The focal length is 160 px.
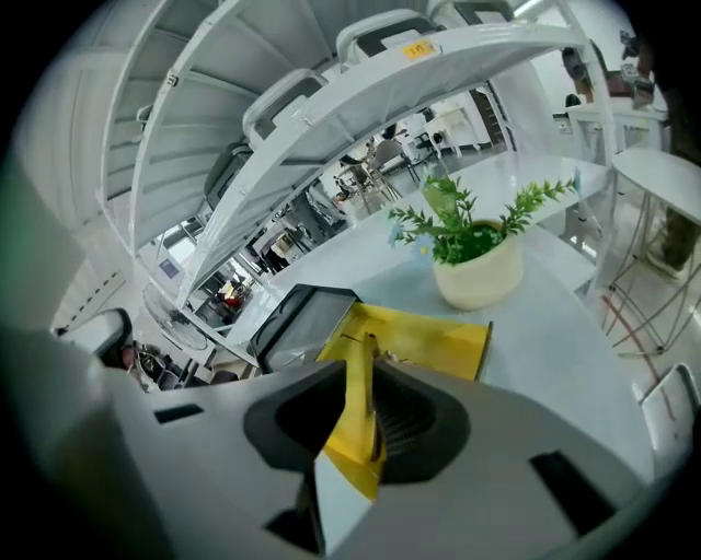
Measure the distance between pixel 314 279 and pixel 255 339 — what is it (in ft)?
1.14

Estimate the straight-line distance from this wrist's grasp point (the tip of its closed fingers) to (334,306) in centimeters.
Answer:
20.2

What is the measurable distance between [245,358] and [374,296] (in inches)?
39.80

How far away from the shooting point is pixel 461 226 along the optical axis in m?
0.17

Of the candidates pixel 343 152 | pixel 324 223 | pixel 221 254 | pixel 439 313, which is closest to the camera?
pixel 439 313

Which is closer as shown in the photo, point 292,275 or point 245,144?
point 245,144

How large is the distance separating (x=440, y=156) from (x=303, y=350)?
4.39 metres

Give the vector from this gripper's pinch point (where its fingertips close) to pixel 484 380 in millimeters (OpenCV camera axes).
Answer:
(149, 61, 32)

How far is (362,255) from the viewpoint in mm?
570

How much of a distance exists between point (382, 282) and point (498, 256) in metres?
0.26

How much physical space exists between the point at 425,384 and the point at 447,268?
0.16 m

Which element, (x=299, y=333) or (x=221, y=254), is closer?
(x=299, y=333)

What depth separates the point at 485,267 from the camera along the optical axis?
0.539ft

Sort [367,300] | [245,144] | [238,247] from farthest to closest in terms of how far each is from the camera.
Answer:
[238,247]
[245,144]
[367,300]

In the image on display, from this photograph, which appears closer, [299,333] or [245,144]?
[299,333]

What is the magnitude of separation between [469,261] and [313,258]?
33.16 inches

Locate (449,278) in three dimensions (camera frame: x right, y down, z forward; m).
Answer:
(0.118, 0.000, 0.193)

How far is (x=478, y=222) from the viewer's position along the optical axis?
0.21m

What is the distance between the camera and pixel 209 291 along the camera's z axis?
309.9 centimetres

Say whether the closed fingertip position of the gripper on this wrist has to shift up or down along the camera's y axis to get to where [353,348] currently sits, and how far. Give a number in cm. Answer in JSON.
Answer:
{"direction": "down", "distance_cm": 6.9}

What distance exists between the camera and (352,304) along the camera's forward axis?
27.9 cm

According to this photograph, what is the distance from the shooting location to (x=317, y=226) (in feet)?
7.02

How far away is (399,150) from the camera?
189.1cm

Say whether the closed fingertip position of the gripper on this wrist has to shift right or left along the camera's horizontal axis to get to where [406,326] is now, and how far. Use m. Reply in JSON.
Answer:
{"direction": "right", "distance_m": 0.083}

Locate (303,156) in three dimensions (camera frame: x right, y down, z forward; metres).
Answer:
(-0.194, -0.448, 0.512)

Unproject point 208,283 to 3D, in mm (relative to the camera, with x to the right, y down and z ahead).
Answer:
(-3449, 134, 3078)

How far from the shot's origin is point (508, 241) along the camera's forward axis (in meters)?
0.15
